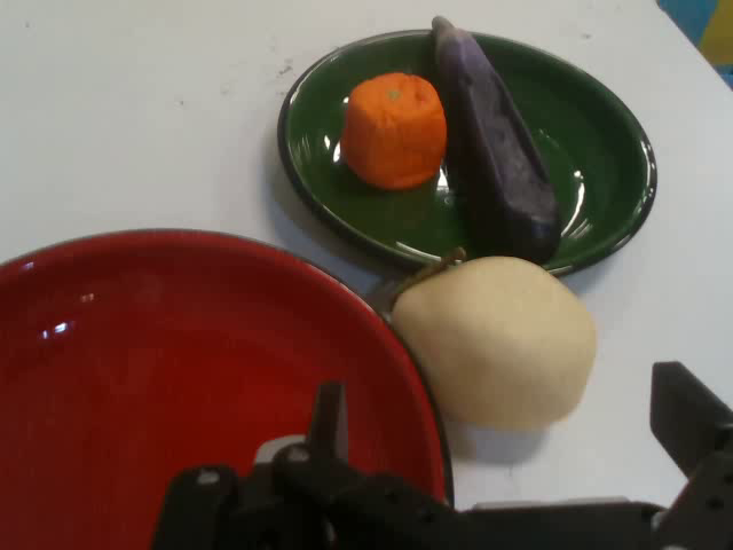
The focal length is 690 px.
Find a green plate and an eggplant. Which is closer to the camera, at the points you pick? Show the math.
Green plate: at (591, 142), depth ≈ 44.9 cm
Eggplant: at (505, 186), depth ≈ 37.3 cm
Compare the depths: 37.3 < 44.9
Closer to the camera: eggplant
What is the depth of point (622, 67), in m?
0.533
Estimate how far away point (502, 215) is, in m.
0.368
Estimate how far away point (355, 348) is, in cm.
32.0
